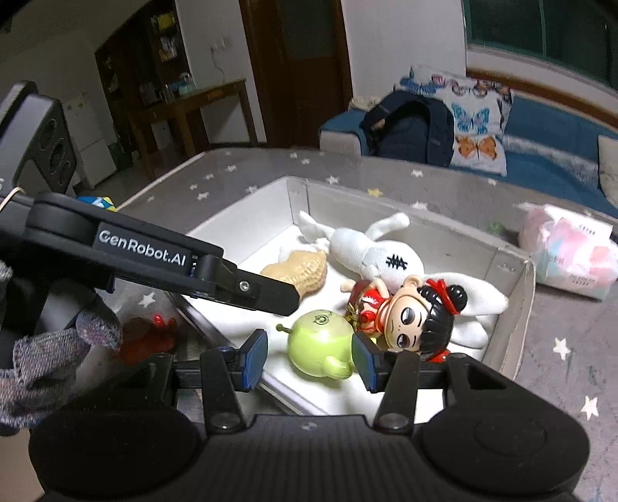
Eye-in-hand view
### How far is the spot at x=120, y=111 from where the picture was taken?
3.073 meters

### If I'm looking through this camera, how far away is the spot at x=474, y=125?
1.142 meters

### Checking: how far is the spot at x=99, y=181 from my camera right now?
3.259 meters

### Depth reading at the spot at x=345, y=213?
0.299 meters

